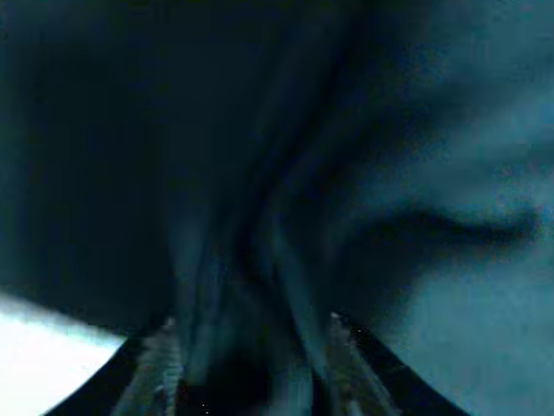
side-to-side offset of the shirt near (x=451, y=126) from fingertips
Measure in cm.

right 5.6 cm

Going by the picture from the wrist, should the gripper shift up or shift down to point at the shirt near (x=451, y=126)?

up

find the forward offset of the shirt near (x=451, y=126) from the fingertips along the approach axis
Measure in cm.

4.0 cm

